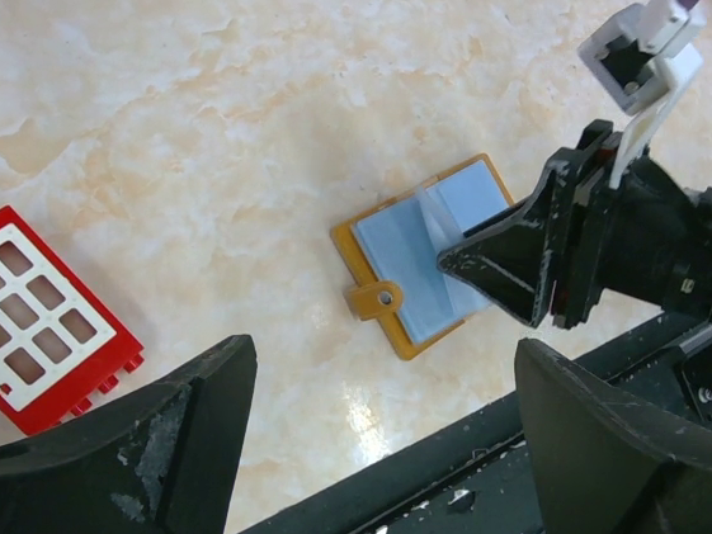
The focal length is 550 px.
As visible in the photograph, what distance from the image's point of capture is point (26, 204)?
30.5 cm

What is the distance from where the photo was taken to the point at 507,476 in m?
0.384

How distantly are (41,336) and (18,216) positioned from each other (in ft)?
0.198

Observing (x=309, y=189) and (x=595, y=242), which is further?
(x=309, y=189)

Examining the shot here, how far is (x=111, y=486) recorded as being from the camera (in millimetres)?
74

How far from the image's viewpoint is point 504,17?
49.6 centimetres

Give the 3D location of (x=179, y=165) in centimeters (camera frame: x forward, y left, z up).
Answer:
(34.4, 10.8, 6.2)

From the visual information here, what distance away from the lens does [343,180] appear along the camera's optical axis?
1.275 feet

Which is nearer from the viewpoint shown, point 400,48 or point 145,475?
point 145,475

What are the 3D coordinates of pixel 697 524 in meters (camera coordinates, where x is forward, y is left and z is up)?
(0.059, -0.039, -0.029)

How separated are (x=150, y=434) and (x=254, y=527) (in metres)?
0.260

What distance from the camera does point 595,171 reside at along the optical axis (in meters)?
0.258

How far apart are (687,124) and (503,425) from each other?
15.99 inches

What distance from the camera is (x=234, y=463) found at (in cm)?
13.1

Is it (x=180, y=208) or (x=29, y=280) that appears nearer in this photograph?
(x=29, y=280)

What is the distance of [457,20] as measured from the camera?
0.471 m

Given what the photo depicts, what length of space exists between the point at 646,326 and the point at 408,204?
264mm
